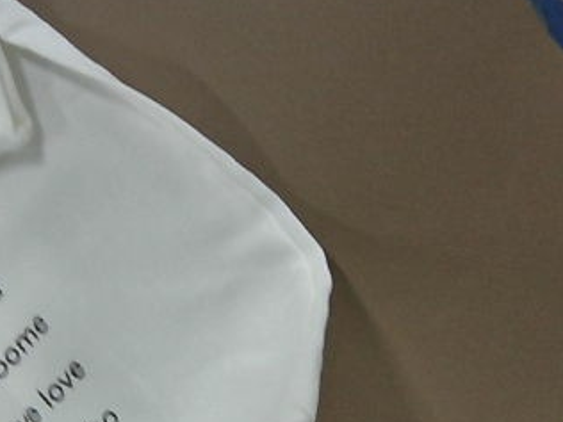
**Question:** What is the Euclidean distance between the spot at pixel (560, 367) and the spot at pixel (508, 408) (cm)? No need to be exact. Format: JSON
**Answer:** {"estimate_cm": 2}

**Question:** How far does the camera sit from the spot at pixel (11, 307) (cm)? No need to be exact. Format: JSON
**Answer:** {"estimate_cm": 31}

**Question:** what depth is the spot at pixel (508, 408) at
Measure in cm. No need to be exact. Format: JSON
**Answer:** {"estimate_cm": 28}

**Question:** What's the camera depth reading for the spot at pixel (540, 227) (cm)? No need to be exact. Format: JSON
**Answer:** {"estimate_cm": 27}

**Question:** How far is the spot at pixel (8, 250) from where the picture was taken (cm)? No need to be exact. Format: JSON
**Answer:** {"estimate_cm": 31}

**Question:** Checking: how far is the spot at pixel (560, 367) from my camera right now (cm)? No need to be exact. Format: JSON
**Answer:** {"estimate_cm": 27}

